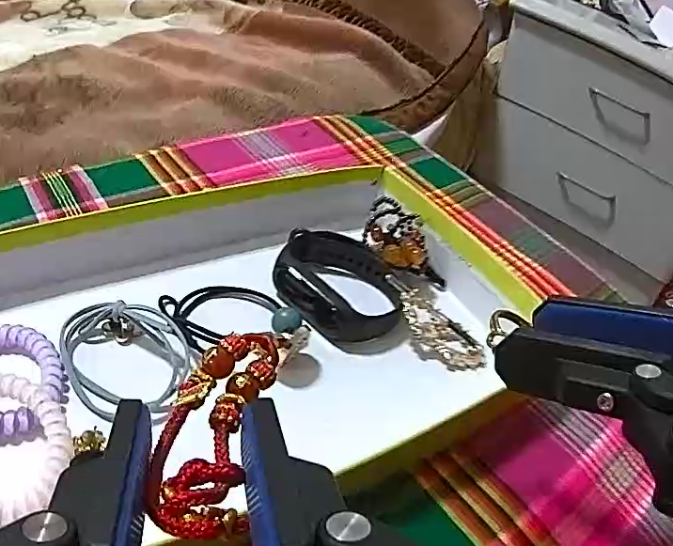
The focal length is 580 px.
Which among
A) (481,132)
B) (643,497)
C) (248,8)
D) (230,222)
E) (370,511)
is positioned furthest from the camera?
(481,132)

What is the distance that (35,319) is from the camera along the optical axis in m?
0.226

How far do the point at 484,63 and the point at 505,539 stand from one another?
2.633 feet

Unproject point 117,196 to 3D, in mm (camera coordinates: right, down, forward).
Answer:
(-123, -44, 309)

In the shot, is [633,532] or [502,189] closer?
[633,532]

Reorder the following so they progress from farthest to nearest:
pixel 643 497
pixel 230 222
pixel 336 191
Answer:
pixel 336 191
pixel 230 222
pixel 643 497

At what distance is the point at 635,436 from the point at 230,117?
484 millimetres

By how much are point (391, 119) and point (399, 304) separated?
0.468 metres

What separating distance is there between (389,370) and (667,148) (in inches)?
28.59

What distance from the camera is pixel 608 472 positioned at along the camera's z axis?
233 mm

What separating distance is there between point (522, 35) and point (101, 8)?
0.646 m

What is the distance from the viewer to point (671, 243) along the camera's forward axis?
802mm

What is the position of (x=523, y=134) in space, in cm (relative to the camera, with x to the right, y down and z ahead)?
(30.6, -21.4, 87.4)

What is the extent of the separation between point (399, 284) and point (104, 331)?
0.461ft

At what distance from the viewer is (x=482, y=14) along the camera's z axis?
0.837 m

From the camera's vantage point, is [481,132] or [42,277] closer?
[42,277]

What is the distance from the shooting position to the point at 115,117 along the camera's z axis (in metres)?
0.515

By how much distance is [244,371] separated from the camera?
137 millimetres

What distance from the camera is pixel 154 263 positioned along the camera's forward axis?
269 millimetres

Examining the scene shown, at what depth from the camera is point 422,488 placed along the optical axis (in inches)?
8.28

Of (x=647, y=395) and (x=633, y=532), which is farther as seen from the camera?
(x=633, y=532)

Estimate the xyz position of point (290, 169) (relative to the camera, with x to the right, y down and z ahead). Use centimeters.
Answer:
(-2.9, -6.7, 37.1)

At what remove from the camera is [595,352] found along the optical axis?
144mm
